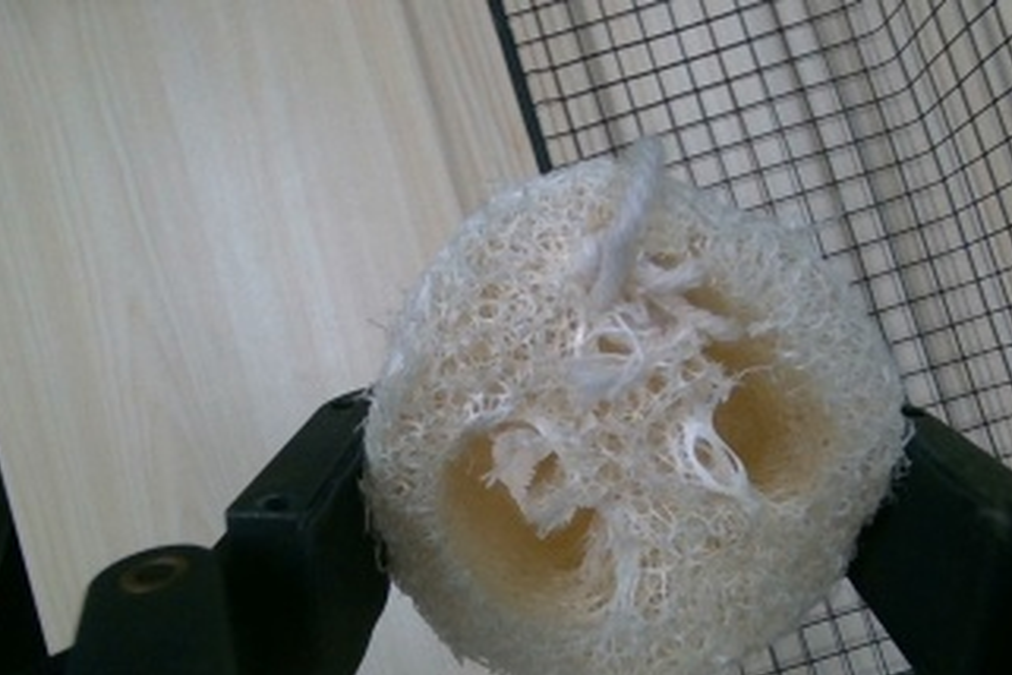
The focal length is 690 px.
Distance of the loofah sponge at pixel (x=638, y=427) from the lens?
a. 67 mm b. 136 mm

a

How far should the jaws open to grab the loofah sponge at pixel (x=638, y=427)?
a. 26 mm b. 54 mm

b

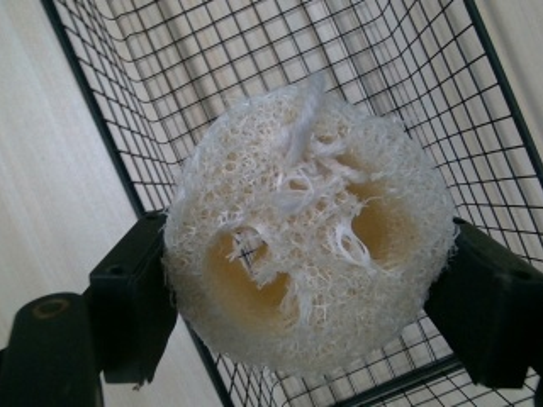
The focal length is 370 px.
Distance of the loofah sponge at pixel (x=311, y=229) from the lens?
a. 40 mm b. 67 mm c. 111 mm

b

